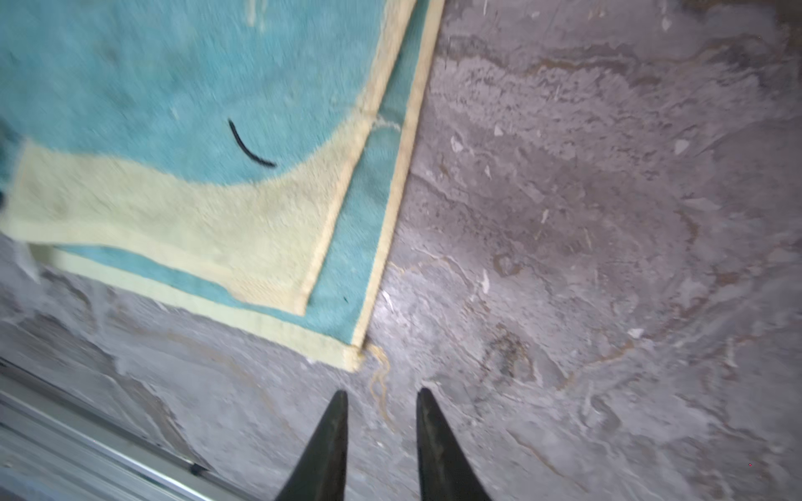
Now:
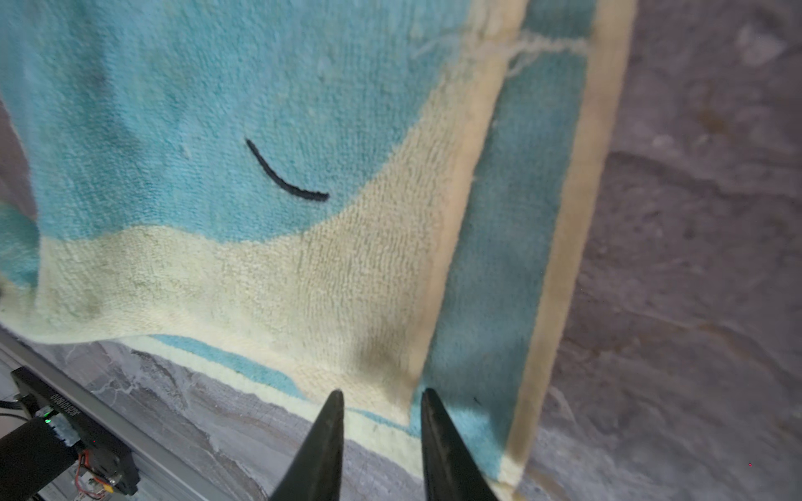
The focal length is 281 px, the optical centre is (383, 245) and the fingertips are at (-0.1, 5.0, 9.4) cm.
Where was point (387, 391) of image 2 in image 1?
[293, 295]
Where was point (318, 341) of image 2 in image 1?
[253, 254]
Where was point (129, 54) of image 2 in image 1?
[147, 47]
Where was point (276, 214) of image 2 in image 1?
[238, 170]
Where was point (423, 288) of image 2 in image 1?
[323, 224]
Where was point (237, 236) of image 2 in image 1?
[203, 179]
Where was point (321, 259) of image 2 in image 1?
[265, 200]
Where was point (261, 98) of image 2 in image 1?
[246, 100]
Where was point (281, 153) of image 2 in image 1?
[251, 134]
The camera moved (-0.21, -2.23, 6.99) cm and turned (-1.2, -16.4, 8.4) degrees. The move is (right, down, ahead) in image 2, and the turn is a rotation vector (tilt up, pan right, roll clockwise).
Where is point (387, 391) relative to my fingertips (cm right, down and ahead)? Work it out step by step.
Match in image 1: (293, 295)
Lens distortion: small
Corrected for the turn = (293, 295) rotated by (1.2, 16.4, -8.4) degrees = (384, 293)
Shift in y = 293 - 391 = -98 px
Pixels from centre = 293 - 245 = 48 px
Depth = (focal length · move down - pixels from centre · move ahead) / shift = (281 · (-2.23) - 48 · 6.99) / (-98) = (-626.63 - 335.52) / (-98) = -962.15 / (-98) = 9.8 cm
Right of the camera ≈ 0.1 cm
Down from the camera ≈ 4.8 cm
Offset = (right, down, depth) - fingertips = (0.1, 4.8, 9.8) - (-0.1, 5.0, 9.4) = (0.2, -0.2, 0.4) cm
Is that point where the fingertips would close? yes
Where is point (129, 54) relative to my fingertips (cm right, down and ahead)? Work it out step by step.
Match in image 1: (147, 47)
Lens distortion: small
Corrected for the turn = (147, 47) rotated by (1.2, 16.4, -8.4) degrees = (237, 99)
Shift in x = 237 - 129 = 108 px
Pixels from centre = 237 - 383 = -146 px
Depth = (focal length · move right - pixels from centre · move ahead) / shift = (281 · (-0.21) - (-146) · 6.99) / 108 = (-59.01 - (-1020.54)) / 108 = 961.53 / 108 = 8.9 cm
Right of the camera ≈ -8.1 cm
Down from the camera ≈ -5.7 cm
Offset = (right, down, depth) - fingertips = (-8.1, -5.7, 8.9) - (-0.1, 5.0, 9.4) = (-8.0, -10.7, -0.5) cm
Is that point where the fingertips would close? no
